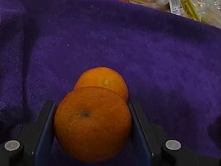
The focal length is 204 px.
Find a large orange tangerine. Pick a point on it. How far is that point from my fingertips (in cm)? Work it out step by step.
Where the fingertips would meet: at (91, 107), depth: about 13.1 cm
Large orange tangerine: at (91, 123), depth: about 9.2 cm
Forward = object depth - fingertip depth = 9.2 - 13.1 = -3.9 cm
Right of the fingertips: about 0.0 cm
Down from the fingertips: about -0.3 cm
Total distance = sqrt(forward^2 + right^2 + down^2) = sqrt((-3.9)^2 + 0.0^2 + (-0.3)^2) = 3.9 cm
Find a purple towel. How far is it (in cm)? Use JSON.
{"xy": [128, 43], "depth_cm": 23.3}
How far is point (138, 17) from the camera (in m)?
0.242
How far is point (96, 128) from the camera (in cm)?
9.1
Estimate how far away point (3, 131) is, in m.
0.121
